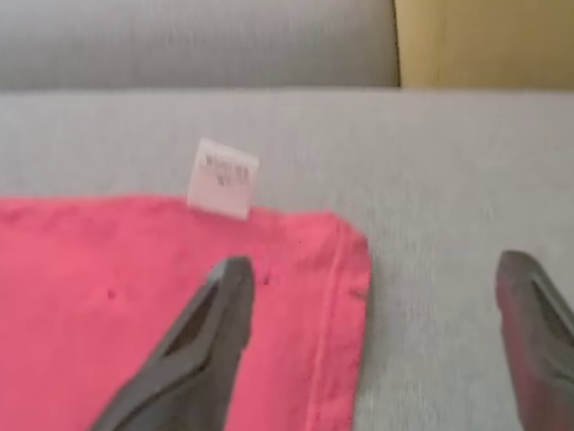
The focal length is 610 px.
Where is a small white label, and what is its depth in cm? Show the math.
Pixel: (224, 167)
Edge pixels: (192, 171), (254, 187)
Apparent size = sqrt((254 - 192)^2 + (187 - 171)^2) = 64 px
True size ≈ 2.6 cm
Depth = focal length * true size / apparent size = 610 * 2.6 / 64 = 24.8 cm
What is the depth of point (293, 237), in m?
0.263
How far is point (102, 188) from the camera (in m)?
0.319
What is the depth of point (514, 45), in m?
0.488
